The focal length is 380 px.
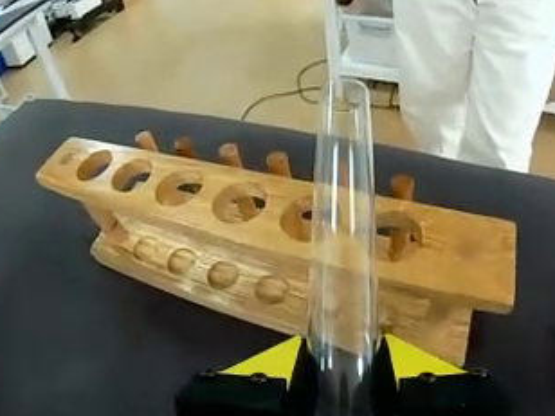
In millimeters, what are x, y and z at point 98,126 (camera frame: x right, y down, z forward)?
(-192, -82, 364)

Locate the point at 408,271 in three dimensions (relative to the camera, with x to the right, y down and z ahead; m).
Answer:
(0.041, 0.020, 0.115)

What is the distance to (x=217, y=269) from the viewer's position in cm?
21.4

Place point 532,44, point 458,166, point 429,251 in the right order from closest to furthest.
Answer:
point 429,251 < point 458,166 < point 532,44

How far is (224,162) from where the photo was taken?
0.615ft

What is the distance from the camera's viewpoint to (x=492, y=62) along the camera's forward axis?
578mm

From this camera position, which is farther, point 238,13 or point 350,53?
point 238,13

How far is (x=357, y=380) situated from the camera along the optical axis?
0.093 meters

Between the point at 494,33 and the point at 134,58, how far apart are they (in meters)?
2.330

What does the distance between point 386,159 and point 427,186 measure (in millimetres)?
39

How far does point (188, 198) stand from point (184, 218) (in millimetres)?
13

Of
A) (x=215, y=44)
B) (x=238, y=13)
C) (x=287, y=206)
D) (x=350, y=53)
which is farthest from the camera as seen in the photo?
(x=238, y=13)

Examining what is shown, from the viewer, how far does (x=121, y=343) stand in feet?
0.685

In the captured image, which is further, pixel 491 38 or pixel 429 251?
pixel 491 38

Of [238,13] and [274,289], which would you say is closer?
[274,289]

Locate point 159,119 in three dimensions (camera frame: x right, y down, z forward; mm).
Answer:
(-115, -82, 347)

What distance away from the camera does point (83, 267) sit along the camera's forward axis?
250 mm

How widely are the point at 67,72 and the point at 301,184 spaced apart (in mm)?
2976

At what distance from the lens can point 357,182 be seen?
0.126 m

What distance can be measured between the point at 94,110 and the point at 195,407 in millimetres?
395

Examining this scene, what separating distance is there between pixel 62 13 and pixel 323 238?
3922 millimetres

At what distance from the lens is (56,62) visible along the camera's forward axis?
8.694ft

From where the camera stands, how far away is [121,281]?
23.7 centimetres
